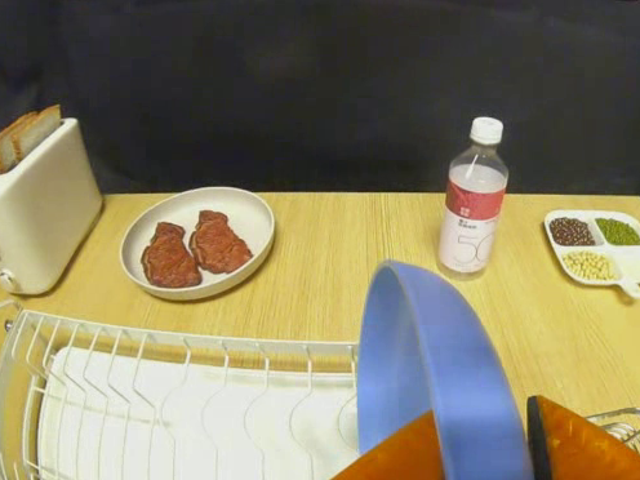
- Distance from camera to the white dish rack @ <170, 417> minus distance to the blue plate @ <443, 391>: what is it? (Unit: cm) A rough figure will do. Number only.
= 21
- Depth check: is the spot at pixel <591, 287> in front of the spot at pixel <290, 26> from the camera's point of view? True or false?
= true
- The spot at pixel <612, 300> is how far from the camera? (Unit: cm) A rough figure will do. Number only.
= 37
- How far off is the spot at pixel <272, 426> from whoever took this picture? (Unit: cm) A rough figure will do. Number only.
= 30
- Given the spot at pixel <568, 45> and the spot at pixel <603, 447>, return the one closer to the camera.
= spot at pixel <603, 447>
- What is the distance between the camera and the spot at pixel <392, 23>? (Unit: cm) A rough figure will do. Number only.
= 48
